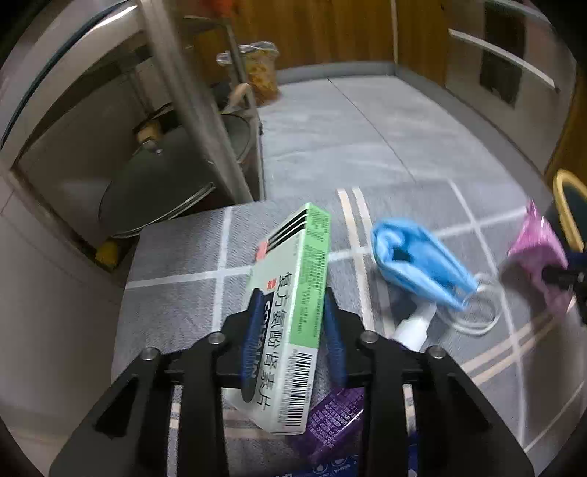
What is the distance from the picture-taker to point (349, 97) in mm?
874

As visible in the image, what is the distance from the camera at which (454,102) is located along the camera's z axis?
2.175ft

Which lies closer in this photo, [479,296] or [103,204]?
[479,296]

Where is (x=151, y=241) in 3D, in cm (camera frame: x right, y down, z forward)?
(-16.4, 0.3, 22.5)

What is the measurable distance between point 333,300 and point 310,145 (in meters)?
0.648

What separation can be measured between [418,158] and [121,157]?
0.873 m

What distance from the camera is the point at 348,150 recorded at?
629mm

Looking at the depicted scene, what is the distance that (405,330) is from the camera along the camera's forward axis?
0.395 ft

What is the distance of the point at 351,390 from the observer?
103mm

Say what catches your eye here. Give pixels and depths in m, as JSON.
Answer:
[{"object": "mask", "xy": [415, 261], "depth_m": 0.124}, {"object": "bottle", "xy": [333, 415], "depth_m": 0.094}, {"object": "grey table cloth", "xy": [175, 256], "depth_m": 0.206}]

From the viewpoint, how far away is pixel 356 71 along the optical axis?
1030mm

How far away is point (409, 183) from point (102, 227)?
442mm

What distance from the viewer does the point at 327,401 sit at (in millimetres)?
104

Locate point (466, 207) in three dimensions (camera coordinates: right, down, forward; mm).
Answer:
(182, -33, 185)

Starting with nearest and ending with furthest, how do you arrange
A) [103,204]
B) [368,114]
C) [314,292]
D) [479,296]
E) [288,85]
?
1. [314,292]
2. [479,296]
3. [103,204]
4. [368,114]
5. [288,85]

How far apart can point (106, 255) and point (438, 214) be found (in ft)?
1.385

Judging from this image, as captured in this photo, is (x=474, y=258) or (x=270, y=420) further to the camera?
(x=474, y=258)

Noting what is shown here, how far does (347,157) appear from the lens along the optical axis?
610 millimetres
